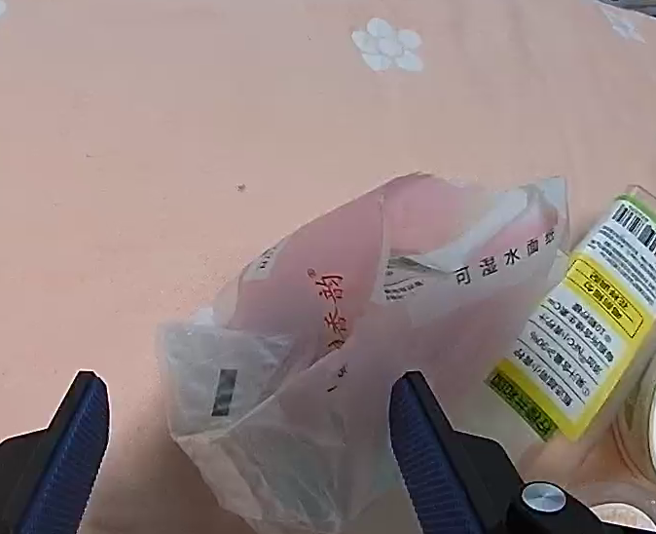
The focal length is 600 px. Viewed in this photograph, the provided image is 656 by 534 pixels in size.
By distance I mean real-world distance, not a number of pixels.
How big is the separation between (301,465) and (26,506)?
0.220 ft

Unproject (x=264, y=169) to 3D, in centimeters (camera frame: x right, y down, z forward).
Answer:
(-2.5, -3.9, 23.8)

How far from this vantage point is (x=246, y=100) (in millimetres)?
257

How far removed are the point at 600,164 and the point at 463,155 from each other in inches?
3.30

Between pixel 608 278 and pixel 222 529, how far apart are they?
14.0 cm

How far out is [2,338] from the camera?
178 mm

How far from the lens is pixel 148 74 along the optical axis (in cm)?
25.3

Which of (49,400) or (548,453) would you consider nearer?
(548,453)

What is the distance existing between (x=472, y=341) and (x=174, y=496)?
0.318 ft

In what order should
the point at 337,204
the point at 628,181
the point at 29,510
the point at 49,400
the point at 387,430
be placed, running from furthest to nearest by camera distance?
1. the point at 628,181
2. the point at 337,204
3. the point at 49,400
4. the point at 387,430
5. the point at 29,510

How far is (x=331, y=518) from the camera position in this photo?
0.130 m

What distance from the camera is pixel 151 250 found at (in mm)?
207

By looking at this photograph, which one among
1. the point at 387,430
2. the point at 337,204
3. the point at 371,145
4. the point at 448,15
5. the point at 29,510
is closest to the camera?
the point at 29,510

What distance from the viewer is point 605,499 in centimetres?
15.1

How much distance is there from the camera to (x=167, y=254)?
208 mm

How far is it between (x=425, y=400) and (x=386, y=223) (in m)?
0.043

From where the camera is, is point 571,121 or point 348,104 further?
point 571,121

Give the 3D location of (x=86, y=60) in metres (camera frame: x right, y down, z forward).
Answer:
(-0.111, -0.096, 0.251)

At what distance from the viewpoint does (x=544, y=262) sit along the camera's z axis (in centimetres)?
14.0

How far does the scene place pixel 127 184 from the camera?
220 mm

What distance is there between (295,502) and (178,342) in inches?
1.83

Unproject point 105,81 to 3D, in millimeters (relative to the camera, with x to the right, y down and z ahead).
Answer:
(-98, -83, 246)
